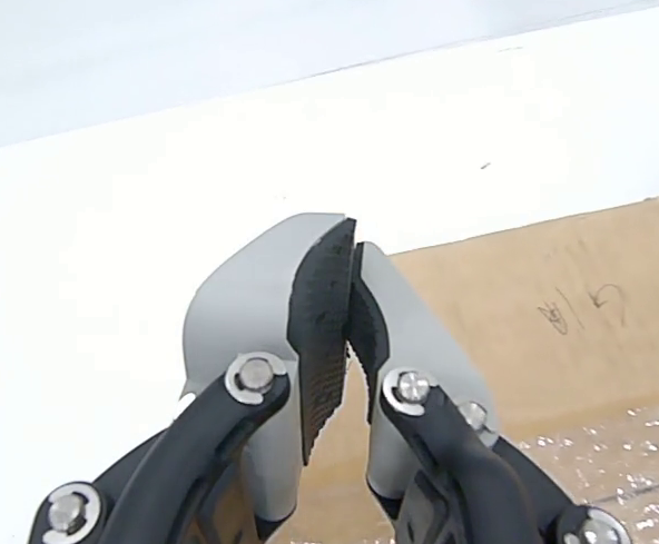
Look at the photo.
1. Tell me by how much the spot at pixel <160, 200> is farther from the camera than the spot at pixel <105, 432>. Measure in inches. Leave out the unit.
3.6
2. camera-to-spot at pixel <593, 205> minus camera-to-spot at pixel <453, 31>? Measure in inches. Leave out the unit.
-36.8
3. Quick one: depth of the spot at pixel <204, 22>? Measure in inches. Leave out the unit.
58.4
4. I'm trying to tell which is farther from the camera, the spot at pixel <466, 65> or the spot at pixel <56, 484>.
spot at pixel <466, 65>
